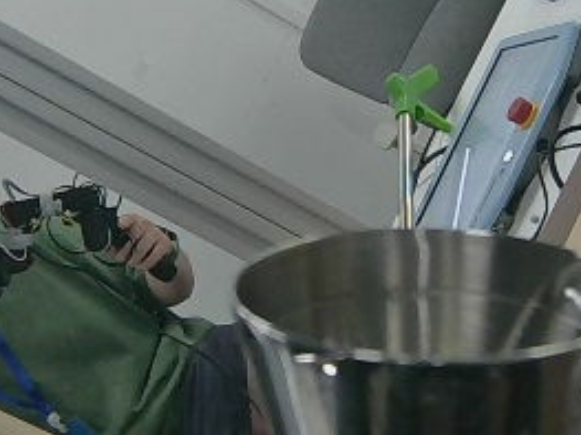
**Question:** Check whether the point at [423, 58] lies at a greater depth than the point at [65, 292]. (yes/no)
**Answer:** Yes.

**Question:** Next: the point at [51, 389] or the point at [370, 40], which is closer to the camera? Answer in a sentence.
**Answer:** For the point at [51, 389] versus the point at [370, 40], closer to the camera is the point at [51, 389].

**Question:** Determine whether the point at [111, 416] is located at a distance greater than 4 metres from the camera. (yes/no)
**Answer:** No.

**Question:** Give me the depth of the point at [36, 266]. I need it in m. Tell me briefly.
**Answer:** The point at [36, 266] sits 1.71 metres from the camera.

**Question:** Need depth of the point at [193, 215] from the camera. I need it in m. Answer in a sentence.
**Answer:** Looking through the camera, the point at [193, 215] is about 0.69 metres away.

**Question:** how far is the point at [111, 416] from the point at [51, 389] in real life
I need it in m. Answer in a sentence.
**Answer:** A straight line from the point at [51, 389] to the point at [111, 416] would be 0.10 metres long.

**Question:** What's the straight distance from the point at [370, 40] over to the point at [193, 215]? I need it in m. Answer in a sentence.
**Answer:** The vector from the point at [370, 40] to the point at [193, 215] has a length of 1.72 metres.

